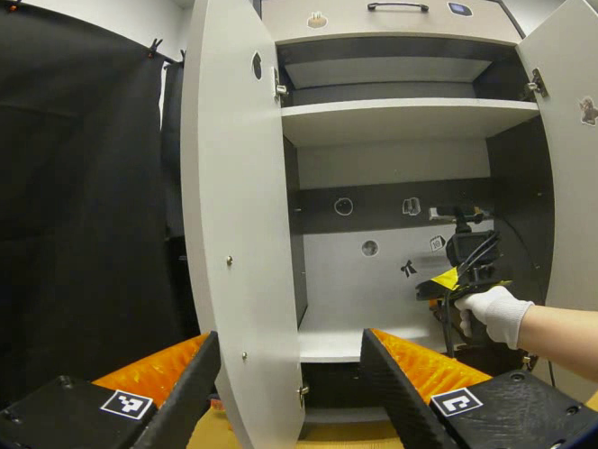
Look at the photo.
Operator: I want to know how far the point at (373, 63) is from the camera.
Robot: Roughly 48.6cm.
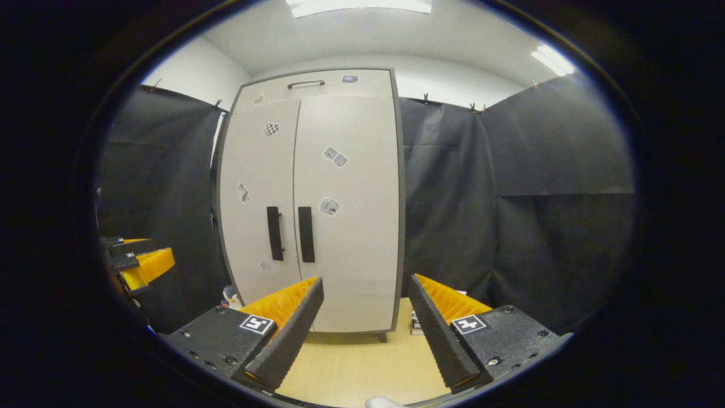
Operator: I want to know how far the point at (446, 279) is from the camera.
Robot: Roughly 103.3cm.
